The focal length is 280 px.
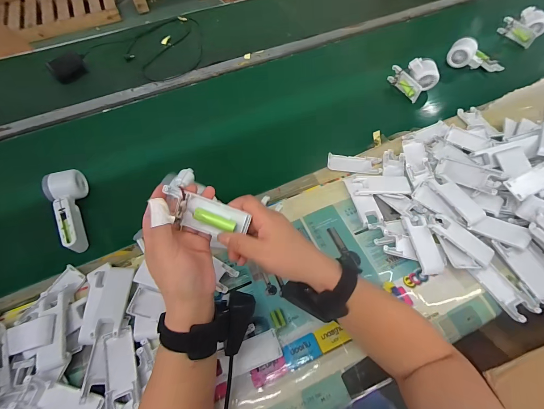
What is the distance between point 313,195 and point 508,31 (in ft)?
2.668

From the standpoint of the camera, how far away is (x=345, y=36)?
0.834 m

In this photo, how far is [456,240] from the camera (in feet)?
1.462

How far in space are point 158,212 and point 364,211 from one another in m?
0.353

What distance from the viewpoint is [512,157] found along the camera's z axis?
472 millimetres

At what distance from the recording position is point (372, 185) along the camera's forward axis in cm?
50.4

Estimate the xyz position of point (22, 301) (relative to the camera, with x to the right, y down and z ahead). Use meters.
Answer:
(-0.403, 0.156, 0.446)

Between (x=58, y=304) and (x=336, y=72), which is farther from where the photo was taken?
(x=336, y=72)

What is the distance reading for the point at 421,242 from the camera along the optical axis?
45.4 cm

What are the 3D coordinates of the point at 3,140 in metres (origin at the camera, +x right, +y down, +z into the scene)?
(-0.639, -0.153, 0.660)

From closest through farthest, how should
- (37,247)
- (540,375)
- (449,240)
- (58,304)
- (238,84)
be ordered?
(540,375)
(58,304)
(449,240)
(37,247)
(238,84)

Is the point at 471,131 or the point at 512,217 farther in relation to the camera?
the point at 471,131

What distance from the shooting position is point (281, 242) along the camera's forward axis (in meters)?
0.303

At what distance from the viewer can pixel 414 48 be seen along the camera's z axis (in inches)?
43.52

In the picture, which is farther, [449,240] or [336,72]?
[336,72]

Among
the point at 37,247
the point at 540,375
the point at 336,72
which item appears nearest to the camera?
the point at 540,375

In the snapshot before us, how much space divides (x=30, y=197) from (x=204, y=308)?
2.145ft

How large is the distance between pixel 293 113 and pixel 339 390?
3.462 ft

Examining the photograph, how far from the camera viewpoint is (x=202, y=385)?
0.972 feet

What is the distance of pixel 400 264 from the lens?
45.4cm

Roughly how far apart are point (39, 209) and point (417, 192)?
0.873m

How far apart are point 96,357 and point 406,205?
0.543 metres

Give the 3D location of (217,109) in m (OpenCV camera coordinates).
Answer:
(-0.197, -0.345, 1.005)
